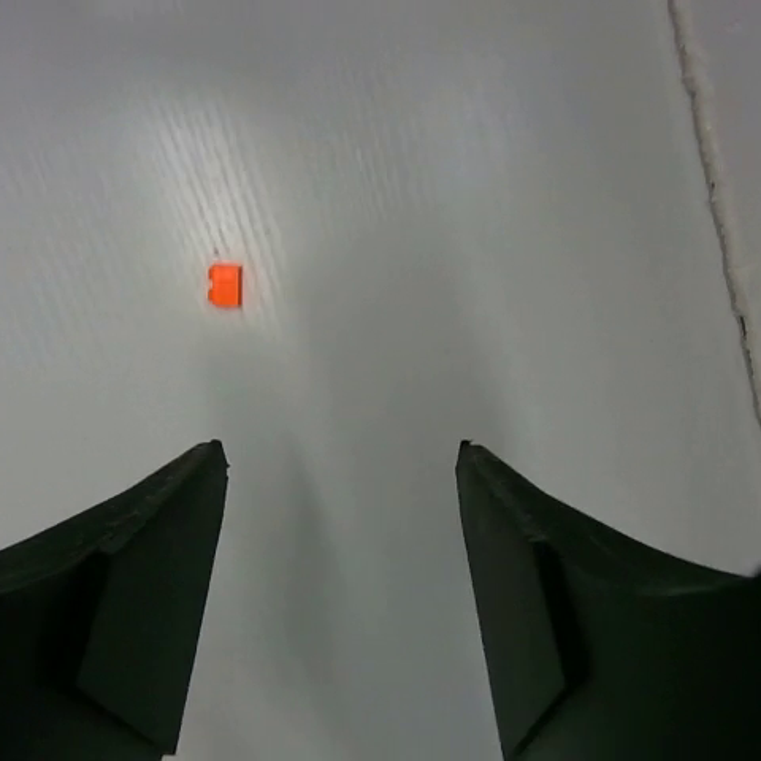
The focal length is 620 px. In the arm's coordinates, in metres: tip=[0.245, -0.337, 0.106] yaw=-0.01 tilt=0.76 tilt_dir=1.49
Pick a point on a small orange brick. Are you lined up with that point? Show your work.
Small orange brick: at (225, 276)
Where the gripper would land if it went straight down: (332, 398)
Offset right in the picture ≈ -0.040 m
Offset up in the picture ≈ 0.048 m
Picture right, in the arm's axes = (cos(yaw), sin(yaw)) = (cos(-0.01), sin(-0.01)) = (1.000, -0.010)
Picture up, in the arm's axes = (-sin(yaw), cos(yaw)) = (0.010, 1.000)
Move = offset right * picture right + offset up * picture up = -0.040 * (1.000, -0.010) + 0.048 * (0.010, 1.000) = (-0.040, 0.048) m
Target = tip + move = (0.245, -0.337) + (-0.040, 0.048) = (0.205, -0.289) m
Distance to move = sqrt((-0.040)^2 + 0.048^2) = 0.062 m
Lined up (within 0.02 m)? 0.062 >= 0.02, so no
